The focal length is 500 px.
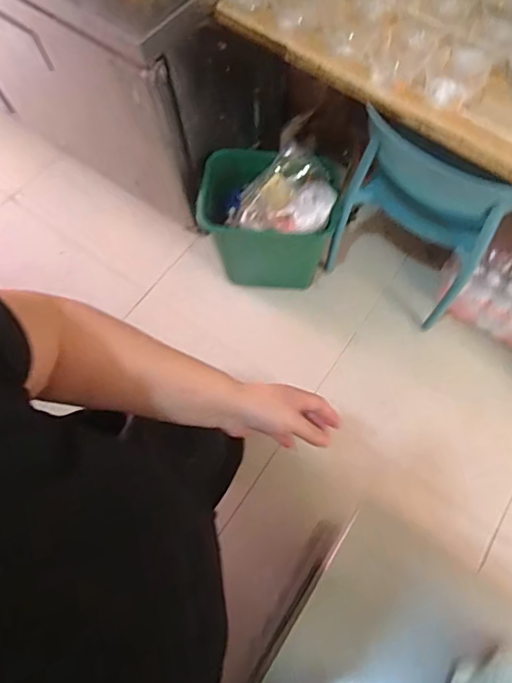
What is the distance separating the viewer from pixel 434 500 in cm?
123.5

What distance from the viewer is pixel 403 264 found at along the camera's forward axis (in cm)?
147.1

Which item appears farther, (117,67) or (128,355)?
(117,67)

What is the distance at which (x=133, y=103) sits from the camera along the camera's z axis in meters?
0.984

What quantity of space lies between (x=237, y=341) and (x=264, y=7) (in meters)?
0.884

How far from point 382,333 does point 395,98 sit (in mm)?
765

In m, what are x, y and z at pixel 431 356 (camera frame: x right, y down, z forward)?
(0.523, 0.028, 1.411)

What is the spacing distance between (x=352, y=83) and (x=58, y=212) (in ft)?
3.441

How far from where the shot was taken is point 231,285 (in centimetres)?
151.3

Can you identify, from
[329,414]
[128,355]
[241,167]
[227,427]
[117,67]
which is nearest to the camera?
[128,355]

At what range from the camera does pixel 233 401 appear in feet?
1.711

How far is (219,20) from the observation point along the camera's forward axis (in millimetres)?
891

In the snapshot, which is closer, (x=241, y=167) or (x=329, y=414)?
(x=329, y=414)

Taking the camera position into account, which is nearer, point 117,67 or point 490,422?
point 117,67

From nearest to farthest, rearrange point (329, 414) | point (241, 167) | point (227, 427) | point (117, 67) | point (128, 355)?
point (128, 355)
point (227, 427)
point (329, 414)
point (117, 67)
point (241, 167)

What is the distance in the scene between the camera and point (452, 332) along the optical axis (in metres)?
1.412

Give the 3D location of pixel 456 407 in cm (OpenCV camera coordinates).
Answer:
(56.5, 16.8, 134.2)

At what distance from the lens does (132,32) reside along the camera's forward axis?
0.828m

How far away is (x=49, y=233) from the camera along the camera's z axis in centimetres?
155.2

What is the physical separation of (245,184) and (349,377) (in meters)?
0.618

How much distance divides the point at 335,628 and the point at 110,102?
3.415 feet

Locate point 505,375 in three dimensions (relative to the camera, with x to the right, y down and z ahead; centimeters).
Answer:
(71.6, 8.2, 135.1)

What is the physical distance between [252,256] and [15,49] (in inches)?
29.44
